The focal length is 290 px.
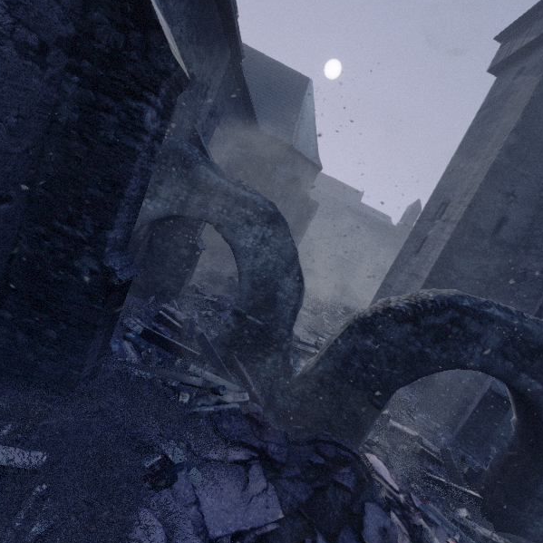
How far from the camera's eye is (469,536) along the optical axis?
544 centimetres

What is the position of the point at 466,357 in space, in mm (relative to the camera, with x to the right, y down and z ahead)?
(3414, 1505, 5127)

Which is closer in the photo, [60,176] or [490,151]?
[60,176]

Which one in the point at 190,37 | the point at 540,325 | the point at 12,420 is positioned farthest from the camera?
the point at 190,37

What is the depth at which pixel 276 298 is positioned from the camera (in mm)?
6460

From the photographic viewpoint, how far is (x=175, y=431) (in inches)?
174

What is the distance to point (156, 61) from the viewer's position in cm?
327

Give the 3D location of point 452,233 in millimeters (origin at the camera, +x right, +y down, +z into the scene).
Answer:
(6692, -1416, 10706)

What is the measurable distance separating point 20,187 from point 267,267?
4.25m

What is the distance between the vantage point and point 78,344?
4048 mm

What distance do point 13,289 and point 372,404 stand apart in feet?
19.8

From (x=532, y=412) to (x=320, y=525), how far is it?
4.40 meters

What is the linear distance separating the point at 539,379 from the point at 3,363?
8.52 metres

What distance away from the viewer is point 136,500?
3206mm

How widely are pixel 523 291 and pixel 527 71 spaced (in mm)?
8336

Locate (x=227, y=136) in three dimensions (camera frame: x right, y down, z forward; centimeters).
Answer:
(-183, -565, 1200)

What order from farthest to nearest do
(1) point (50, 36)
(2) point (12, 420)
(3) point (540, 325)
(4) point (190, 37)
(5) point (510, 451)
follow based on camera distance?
(5) point (510, 451) > (4) point (190, 37) > (3) point (540, 325) > (2) point (12, 420) > (1) point (50, 36)

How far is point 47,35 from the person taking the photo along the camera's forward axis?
3.00 m

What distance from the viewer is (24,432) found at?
3.55 metres

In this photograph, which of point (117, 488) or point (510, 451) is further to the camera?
point (510, 451)

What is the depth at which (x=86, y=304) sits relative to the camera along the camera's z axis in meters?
3.93

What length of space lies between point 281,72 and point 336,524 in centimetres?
2058

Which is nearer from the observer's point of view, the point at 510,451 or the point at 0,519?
the point at 0,519
